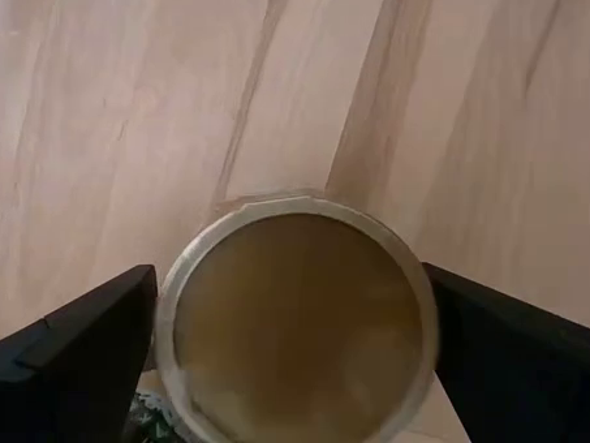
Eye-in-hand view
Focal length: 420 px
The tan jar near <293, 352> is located 2 cm from the end effector's fingertips.
